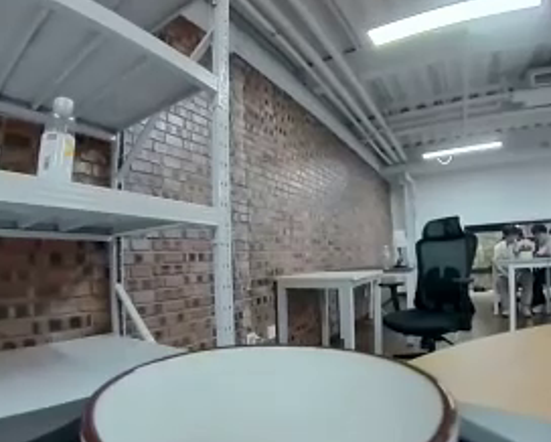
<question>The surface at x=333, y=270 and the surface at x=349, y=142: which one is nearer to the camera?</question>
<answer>the surface at x=333, y=270</answer>
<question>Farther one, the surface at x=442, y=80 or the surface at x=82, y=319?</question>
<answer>the surface at x=442, y=80</answer>
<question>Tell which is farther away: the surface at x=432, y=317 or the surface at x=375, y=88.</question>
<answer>the surface at x=375, y=88</answer>
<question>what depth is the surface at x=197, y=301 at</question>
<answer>1.48 metres</answer>
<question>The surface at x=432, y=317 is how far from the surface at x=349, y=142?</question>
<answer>2.39 metres</answer>
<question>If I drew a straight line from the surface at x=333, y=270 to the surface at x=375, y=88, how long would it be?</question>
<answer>2.12 metres</answer>
